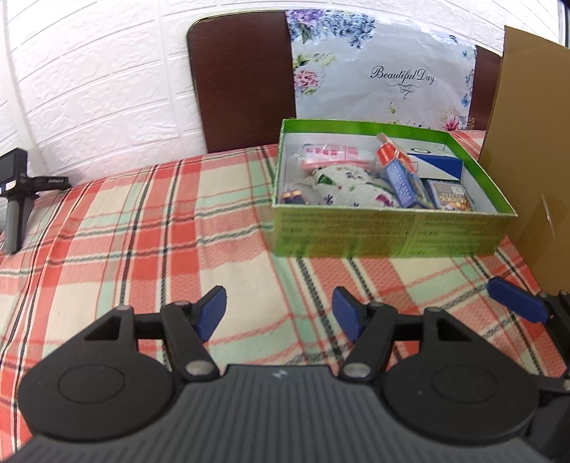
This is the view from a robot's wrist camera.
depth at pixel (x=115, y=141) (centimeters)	42.5
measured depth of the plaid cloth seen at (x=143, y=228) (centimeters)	32.1
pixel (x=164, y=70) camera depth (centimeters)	36.9
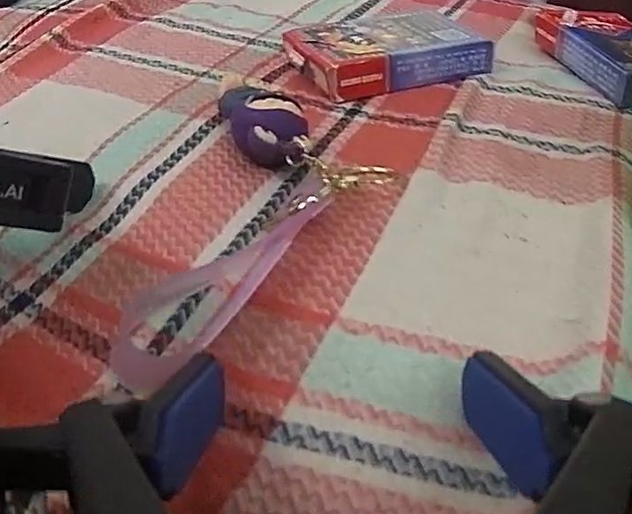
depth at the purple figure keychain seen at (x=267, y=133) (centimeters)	23.6
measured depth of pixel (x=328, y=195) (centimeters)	23.2
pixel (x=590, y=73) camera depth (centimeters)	29.8
